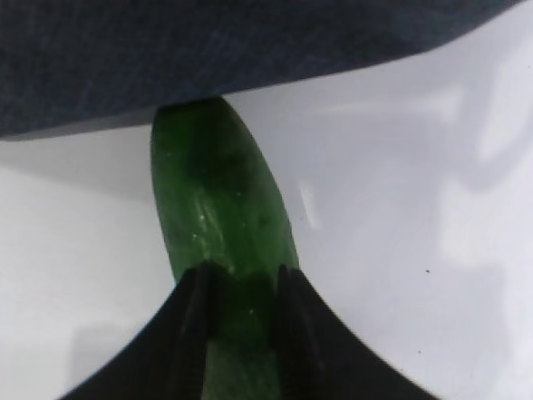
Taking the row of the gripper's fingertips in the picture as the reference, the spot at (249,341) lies below it.
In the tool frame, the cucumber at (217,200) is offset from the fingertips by 1 cm left, 3 cm up and 0 cm forward.
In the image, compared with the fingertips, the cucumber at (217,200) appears higher.
